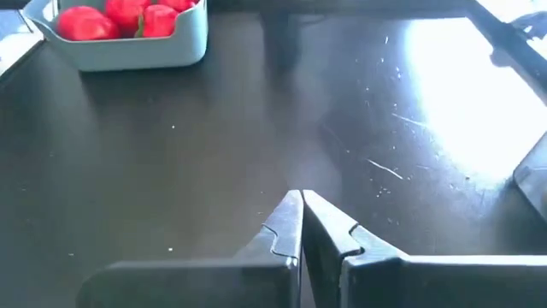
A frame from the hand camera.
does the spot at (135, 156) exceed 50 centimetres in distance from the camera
nope
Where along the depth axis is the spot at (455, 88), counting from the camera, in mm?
The camera is 365 millimetres from the spot at (455, 88).
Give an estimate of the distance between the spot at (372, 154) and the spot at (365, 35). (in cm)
They're about 25.9 centimetres apart.
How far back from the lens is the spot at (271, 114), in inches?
The camera is 13.0 inches from the spot at (271, 114).
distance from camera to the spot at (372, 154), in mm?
Maybe 291 millimetres.
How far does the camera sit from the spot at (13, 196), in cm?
About 25.5 centimetres.
